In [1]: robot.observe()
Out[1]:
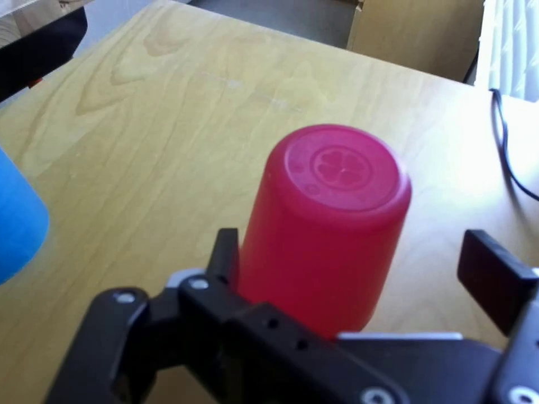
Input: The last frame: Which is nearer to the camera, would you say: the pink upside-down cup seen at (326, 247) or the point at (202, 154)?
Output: pink upside-down cup seen at (326, 247)
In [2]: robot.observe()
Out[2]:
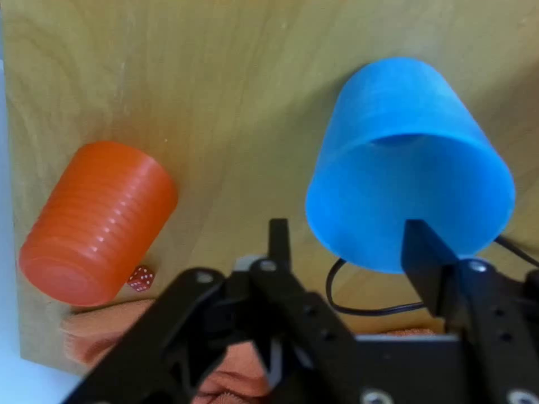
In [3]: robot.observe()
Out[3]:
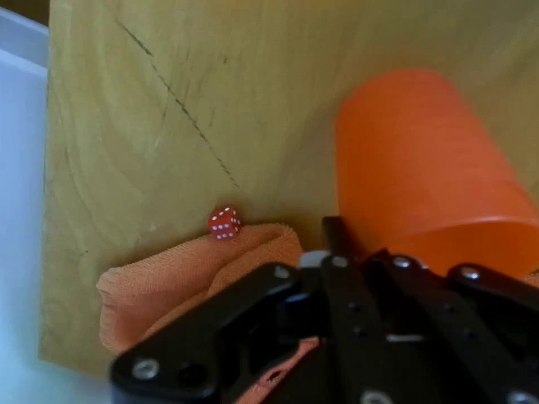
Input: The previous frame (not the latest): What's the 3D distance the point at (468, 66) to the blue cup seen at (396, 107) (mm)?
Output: 79
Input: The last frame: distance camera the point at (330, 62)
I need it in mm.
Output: 201
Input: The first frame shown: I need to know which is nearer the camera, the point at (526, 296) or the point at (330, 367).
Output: point at (330, 367)
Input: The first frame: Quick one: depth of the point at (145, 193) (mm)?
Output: 246
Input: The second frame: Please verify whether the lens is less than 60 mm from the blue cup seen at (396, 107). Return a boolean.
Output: False
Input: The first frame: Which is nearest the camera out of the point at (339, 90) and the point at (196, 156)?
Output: point at (196, 156)
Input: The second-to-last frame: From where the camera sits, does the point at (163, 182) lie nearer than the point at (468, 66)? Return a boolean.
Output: False
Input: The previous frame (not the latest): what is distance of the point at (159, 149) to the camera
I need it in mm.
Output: 268
